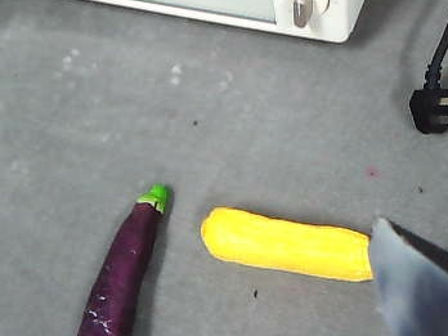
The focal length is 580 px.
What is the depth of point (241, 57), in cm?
55.5
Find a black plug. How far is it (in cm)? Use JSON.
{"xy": [431, 103], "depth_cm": 44.6}
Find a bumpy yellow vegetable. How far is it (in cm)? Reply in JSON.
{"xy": [240, 236], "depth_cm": 41.8}
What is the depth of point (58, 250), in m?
0.488
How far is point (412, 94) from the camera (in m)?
0.461
